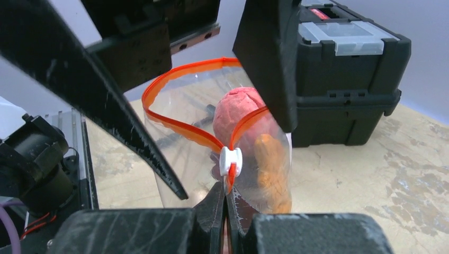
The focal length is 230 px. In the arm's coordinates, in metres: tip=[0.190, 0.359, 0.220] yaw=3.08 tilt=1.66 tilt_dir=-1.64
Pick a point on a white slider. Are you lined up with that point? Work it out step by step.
White slider: at (230, 156)
Where the gripper would land, going straight down: (224, 186)
Offset right in the image: about 0.004 m
Offset up in the image: about -0.005 m (measured parallel to the ground, though from here the point appears above the landing spot)
Image right, in the arm's axes = (cos(yaw), sin(yaw)) = (cos(3.08), sin(3.08)) = (-0.998, 0.062)
Image up, in the arm's axes = (-sin(yaw), cos(yaw)) = (-0.062, -0.998)
Move = offset right * image right + offset up * image up = 0.004 * (-0.998, 0.062) + (-0.005) * (-0.062, -0.998) = (-0.004, 0.005) m
New position = tip + move = (0.190, 0.359) + (-0.004, 0.005) = (0.186, 0.364) m
Length of the move = sqrt((-0.004)^2 + 0.005^2) = 0.006 m
Lined up (within 0.02 m)? 0.006 < 0.02, so yes
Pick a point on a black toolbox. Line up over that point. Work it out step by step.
Black toolbox: at (354, 55)
Where the gripper would land, going straight down: (224, 186)
Offset right in the image: about 0.195 m
Offset up in the image: about 0.240 m
Image right, in the arm's axes = (cos(yaw), sin(yaw)) = (cos(3.08), sin(3.08)) = (-0.998, 0.062)
Image up, in the arm's axes = (-sin(yaw), cos(yaw)) = (-0.062, -0.998)
Move = offset right * image right + offset up * image up = 0.195 * (-0.998, 0.062) + 0.240 * (-0.062, -0.998) = (-0.209, -0.227) m
New position = tip + move = (0.190, 0.359) + (-0.209, -0.227) = (-0.019, 0.132) m
Length of the move = sqrt((-0.209)^2 + (-0.227)^2) = 0.309 m
Lined up before the move (within 0.02 m)? 0.309 >= 0.02, so no
